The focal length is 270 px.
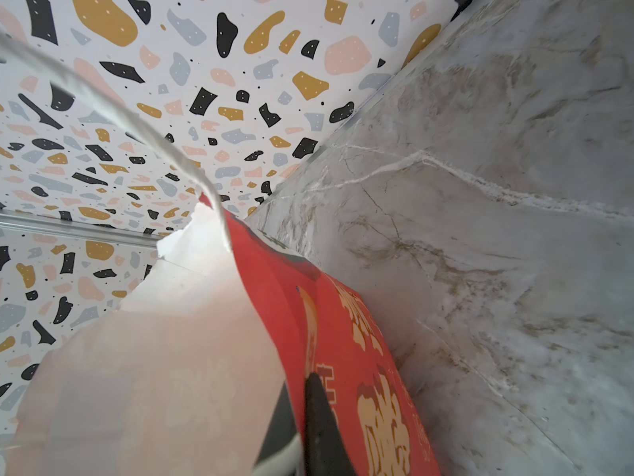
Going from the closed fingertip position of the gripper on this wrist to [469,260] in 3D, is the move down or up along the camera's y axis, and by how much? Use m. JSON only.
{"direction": "up", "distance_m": 0.031}

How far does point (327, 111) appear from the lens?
441 millimetres

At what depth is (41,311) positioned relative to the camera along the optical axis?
59.2 cm

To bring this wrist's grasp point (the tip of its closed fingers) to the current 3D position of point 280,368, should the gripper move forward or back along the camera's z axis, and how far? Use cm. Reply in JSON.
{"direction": "forward", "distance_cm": 6.4}

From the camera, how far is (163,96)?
38.3 cm

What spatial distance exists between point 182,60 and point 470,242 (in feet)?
1.311

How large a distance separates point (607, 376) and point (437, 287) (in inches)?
4.69

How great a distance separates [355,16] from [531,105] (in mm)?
215

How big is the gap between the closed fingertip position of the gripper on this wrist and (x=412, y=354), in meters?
0.223

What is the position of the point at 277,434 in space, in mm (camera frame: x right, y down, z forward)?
(-10, 46, 67)

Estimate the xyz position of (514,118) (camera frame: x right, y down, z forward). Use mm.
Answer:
(174, -99, 246)

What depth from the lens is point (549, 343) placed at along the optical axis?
20.6 cm

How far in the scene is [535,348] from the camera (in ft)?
0.691

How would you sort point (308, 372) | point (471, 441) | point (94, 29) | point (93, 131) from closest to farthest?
point (308, 372), point (471, 441), point (94, 29), point (93, 131)

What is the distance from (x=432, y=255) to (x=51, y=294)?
83.9 cm

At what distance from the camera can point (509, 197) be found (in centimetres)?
24.0

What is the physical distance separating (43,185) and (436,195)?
73.7 cm

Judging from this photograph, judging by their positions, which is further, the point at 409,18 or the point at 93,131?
the point at 93,131

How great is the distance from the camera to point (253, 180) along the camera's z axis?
1.929 ft

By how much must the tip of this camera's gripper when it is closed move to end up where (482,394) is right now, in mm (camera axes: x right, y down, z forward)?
(142, 72, 136)

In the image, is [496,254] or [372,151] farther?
[372,151]

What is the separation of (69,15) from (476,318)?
0.519 meters

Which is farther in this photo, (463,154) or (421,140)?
(421,140)

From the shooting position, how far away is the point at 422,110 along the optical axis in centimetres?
32.0

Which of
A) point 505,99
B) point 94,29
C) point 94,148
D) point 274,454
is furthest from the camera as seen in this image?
point 94,148

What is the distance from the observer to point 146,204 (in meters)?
0.624

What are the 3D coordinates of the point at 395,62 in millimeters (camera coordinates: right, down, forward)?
(108, -228, 376)
